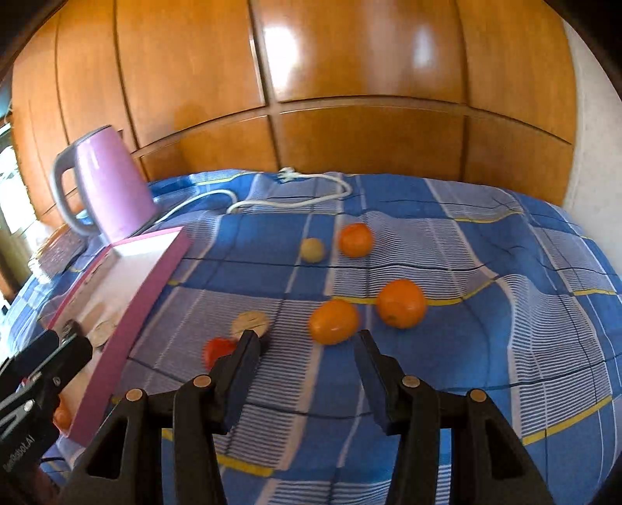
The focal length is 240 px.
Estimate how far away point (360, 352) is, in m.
0.10
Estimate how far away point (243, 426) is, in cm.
13.3
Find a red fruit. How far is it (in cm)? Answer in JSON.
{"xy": [219, 349], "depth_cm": 16.1}
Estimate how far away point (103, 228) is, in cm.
33.3
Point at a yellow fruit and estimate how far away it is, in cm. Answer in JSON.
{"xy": [311, 249], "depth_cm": 25.5}
